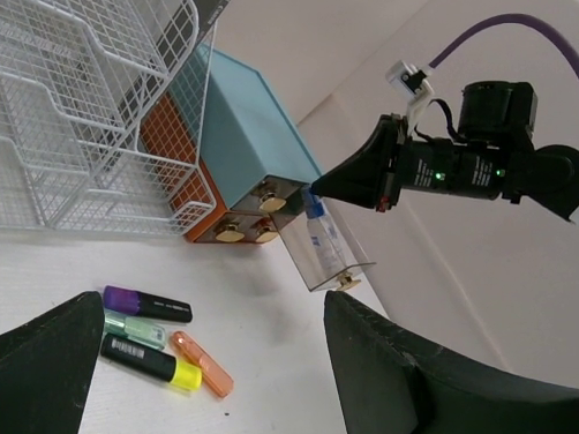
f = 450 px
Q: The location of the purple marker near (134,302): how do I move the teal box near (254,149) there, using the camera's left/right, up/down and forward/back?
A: left by 12.3 cm, down by 16.9 cm, back by 7.2 cm
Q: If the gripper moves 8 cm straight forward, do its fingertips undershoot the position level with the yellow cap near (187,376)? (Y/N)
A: Y
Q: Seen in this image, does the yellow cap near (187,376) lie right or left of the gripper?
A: left
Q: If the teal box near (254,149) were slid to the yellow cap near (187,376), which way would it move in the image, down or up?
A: down
